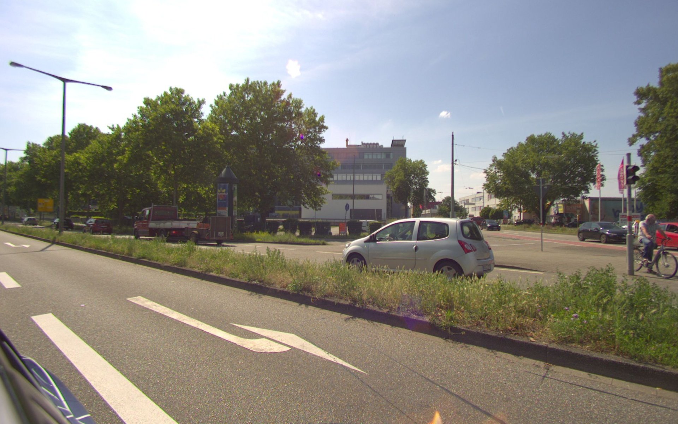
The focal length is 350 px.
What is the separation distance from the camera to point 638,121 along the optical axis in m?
49.3

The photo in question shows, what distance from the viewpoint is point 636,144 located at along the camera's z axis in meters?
53.7

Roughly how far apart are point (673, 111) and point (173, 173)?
58228 mm

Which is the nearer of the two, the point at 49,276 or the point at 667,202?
the point at 49,276

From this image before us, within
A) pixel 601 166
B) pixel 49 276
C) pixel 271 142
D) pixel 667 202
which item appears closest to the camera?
pixel 49 276

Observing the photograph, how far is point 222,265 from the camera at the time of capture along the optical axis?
8.11 m

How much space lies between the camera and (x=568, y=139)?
3123 inches

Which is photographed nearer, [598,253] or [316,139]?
[598,253]

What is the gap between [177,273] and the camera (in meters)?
8.85

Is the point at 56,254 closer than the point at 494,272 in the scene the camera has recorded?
No

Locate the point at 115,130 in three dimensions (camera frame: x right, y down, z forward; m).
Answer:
(-25.51, -9.14, 41.24)

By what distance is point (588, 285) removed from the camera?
8.16 metres

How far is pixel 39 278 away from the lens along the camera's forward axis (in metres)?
8.58

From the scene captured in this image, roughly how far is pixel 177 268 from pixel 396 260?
547cm

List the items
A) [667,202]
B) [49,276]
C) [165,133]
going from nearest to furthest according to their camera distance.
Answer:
[49,276] < [165,133] < [667,202]

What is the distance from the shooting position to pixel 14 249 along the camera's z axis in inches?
653

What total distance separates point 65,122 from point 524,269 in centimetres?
2658

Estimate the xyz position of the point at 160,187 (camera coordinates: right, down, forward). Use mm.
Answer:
(-17920, -2344, 36330)

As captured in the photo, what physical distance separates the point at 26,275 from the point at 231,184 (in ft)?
56.3

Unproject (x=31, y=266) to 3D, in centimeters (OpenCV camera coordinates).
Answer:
(-913, 164, 1066)

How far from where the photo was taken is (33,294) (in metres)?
6.77

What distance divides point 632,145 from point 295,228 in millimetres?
53725

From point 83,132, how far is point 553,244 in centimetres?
5985
